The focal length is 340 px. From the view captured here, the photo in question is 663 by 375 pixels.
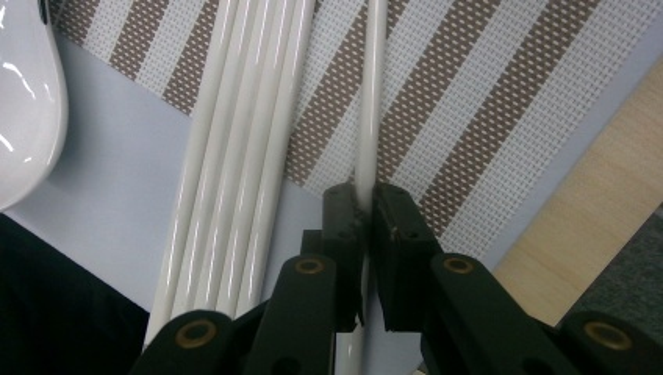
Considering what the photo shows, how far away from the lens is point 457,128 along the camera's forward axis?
10.4cm

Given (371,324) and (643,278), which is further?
(643,278)

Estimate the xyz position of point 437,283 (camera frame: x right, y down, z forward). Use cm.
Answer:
(2.0, 1.9, 6.6)

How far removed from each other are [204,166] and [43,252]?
0.200 metres

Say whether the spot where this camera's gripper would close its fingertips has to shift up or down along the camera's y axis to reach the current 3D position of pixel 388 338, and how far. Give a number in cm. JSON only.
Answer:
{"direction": "down", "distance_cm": 4.5}

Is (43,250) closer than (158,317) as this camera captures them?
No

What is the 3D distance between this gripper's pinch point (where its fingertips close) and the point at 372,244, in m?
0.025

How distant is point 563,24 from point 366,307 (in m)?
0.099

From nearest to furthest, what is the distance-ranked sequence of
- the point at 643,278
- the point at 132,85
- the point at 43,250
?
the point at 132,85 → the point at 43,250 → the point at 643,278

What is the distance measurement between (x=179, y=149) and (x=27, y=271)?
0.199 metres

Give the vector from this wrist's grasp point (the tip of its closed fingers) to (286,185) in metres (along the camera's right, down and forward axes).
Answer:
(-0.024, -0.007, 0.002)

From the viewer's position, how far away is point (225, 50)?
0.107m

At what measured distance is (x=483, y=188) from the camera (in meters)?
0.105

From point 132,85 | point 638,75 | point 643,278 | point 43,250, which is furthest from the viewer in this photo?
point 643,278

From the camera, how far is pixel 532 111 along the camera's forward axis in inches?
3.94

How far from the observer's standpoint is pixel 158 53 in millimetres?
113

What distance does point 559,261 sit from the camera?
0.402 ft

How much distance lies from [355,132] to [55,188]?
0.372ft

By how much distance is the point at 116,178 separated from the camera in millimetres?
122

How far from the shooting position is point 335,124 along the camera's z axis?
108mm

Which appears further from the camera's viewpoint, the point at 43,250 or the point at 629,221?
the point at 43,250

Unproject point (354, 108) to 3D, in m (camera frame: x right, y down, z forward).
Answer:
(0.007, -0.025, 0.107)

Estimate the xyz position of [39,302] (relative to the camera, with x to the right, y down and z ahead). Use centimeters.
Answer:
(-19.9, 7.9, 23.1)

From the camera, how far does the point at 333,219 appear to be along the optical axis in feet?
0.262

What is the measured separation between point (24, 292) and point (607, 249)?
1.067 feet

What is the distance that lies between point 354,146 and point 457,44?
0.043 metres

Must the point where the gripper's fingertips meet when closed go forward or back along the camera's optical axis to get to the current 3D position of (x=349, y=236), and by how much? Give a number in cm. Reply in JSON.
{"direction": "back", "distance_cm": 3.8}
